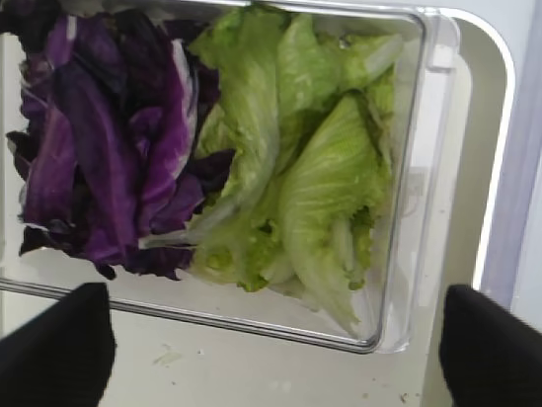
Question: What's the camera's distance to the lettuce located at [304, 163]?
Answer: approximately 18.9 centimetres

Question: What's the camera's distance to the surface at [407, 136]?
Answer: approximately 18.0 centimetres

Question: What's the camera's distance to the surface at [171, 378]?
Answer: approximately 27.1 centimetres

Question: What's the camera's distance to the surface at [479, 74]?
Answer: approximately 21.2 centimetres

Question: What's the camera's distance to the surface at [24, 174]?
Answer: approximately 23.4 centimetres

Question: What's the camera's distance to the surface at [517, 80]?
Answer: approximately 21.8 centimetres

